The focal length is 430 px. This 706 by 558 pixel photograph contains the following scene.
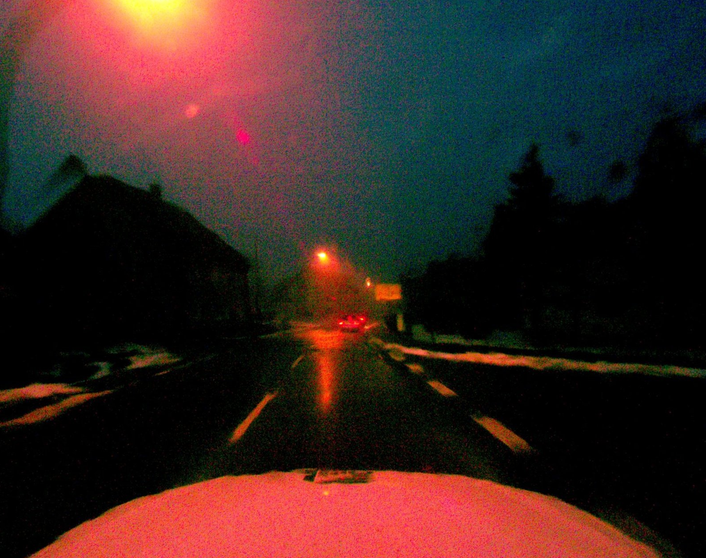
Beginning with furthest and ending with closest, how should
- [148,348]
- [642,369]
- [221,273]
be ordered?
[221,273]
[148,348]
[642,369]

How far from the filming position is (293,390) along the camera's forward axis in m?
7.91

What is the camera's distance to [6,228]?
773 centimetres

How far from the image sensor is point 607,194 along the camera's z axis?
2078cm

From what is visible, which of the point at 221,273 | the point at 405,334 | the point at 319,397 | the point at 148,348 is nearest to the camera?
the point at 319,397

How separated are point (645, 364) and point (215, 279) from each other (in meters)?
26.4

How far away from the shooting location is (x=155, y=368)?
11444mm

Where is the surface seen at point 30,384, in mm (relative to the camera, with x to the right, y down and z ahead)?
(-5849, 1895, 7391)

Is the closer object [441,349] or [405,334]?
[441,349]

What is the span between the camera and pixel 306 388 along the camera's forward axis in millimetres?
7981

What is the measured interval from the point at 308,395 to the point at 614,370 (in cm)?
796

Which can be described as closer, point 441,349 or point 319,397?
point 319,397

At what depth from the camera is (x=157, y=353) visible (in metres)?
14.1

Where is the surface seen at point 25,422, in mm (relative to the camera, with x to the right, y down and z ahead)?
(-4685, 2028, 5786)

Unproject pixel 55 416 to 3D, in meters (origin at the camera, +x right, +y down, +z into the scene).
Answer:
(-4.56, 2.08, 6.25)

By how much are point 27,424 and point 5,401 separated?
1.49 meters

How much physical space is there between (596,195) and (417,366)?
48.7 feet

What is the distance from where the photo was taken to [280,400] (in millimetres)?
7110

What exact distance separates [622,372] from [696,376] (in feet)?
4.73

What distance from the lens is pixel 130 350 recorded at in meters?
13.9

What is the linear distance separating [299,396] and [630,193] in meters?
20.0

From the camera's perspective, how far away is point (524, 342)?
54.7ft

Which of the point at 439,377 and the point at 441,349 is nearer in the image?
the point at 439,377
